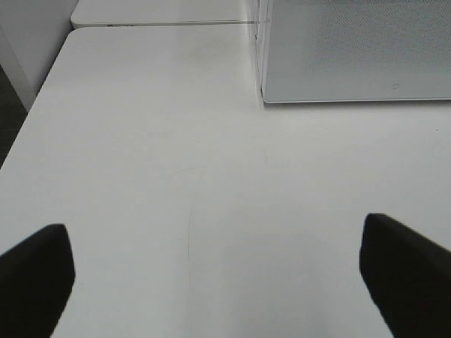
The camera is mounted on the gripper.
Robot, how far forward along the gripper's pointing direction is the microwave at (x=325, y=50) from your fingertips? 38.6 centimeters.
To grab the microwave at (x=325, y=50), do I steer left or right? Right.
Teleop question: on the wrist feed, do I drive up or down to aim at the microwave at (x=325, y=50)? Up.
